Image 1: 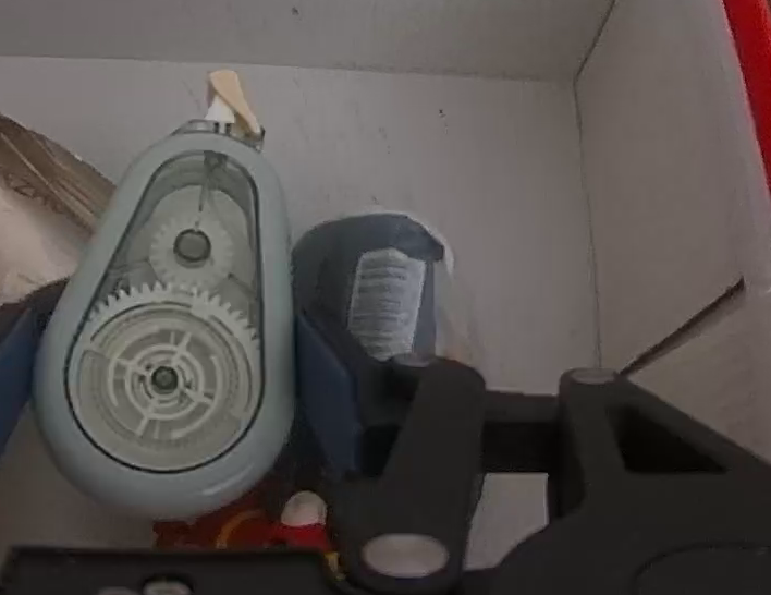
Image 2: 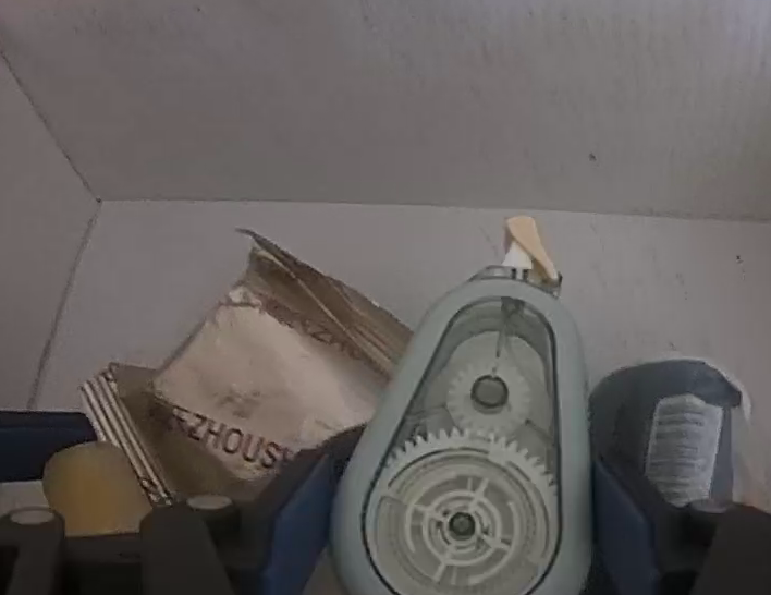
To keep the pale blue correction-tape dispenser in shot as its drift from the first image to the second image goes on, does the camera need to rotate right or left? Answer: right
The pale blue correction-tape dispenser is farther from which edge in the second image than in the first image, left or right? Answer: left
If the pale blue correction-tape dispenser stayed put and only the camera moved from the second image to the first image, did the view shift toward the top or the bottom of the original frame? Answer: the bottom
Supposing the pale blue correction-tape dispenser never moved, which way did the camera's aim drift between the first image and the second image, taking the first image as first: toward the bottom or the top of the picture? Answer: the top
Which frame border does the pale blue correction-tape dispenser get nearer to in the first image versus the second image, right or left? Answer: left
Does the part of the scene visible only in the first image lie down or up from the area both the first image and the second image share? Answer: down
